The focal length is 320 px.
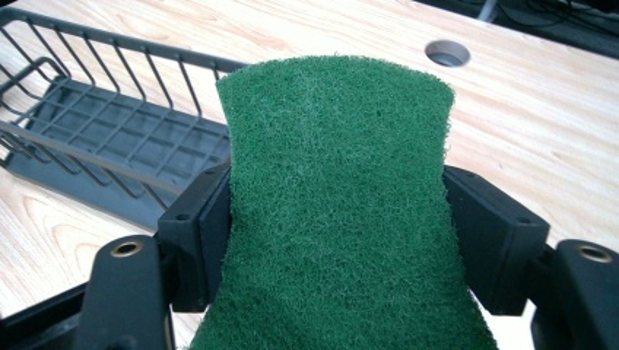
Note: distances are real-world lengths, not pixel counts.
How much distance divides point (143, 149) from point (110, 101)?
5.8 cm

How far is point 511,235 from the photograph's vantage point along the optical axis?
66 mm

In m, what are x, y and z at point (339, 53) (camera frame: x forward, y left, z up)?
(0.364, -0.035, 0.140)

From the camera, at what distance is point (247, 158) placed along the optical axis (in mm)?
84

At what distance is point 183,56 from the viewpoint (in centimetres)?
20.5

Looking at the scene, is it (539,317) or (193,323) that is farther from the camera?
(193,323)

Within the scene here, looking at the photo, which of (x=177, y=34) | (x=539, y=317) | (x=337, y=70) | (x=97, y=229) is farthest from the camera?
(x=177, y=34)

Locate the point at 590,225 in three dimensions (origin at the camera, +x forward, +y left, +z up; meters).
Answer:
(0.246, -0.220, -0.040)

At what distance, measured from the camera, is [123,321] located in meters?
0.047

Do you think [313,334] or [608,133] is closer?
[313,334]

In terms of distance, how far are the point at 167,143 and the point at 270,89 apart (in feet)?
0.645

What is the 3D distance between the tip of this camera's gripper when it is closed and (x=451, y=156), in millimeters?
209

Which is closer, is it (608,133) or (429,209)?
(429,209)

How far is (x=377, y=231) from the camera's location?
0.258ft

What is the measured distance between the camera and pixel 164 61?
13.86 inches

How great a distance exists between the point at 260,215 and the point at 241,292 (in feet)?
0.062

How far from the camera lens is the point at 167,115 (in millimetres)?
262

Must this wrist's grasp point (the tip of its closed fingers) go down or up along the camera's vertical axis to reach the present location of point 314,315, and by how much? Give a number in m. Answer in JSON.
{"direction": "down", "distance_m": 0.026}

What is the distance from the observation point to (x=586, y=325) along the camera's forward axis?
4.8cm

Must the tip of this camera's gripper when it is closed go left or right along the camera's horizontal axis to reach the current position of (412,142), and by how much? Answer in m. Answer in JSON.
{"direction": "right", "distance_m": 0.019}

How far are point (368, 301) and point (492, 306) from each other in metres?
0.028

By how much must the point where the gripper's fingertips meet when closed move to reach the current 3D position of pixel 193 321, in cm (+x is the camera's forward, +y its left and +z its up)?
(10.1, 8.7, -9.3)

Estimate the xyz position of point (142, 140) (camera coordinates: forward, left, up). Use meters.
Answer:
(0.247, 0.130, 0.027)

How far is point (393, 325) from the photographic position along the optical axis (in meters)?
0.073

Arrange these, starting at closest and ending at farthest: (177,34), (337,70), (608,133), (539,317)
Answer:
1. (539,317)
2. (337,70)
3. (608,133)
4. (177,34)

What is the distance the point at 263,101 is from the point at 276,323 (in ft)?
0.184

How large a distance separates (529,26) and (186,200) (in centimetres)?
185.1
